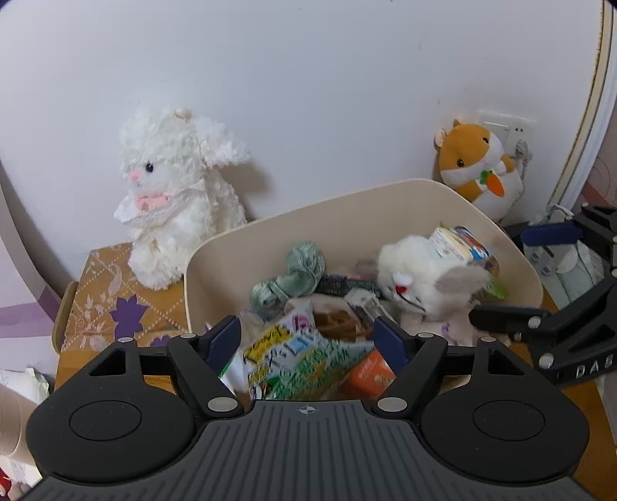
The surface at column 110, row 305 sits 340 millimetres from the camera.
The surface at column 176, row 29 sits 231 millimetres from the camera.
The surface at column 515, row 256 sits 241 millimetres from the camera.
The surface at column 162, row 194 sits 268 millimetres from the camera.
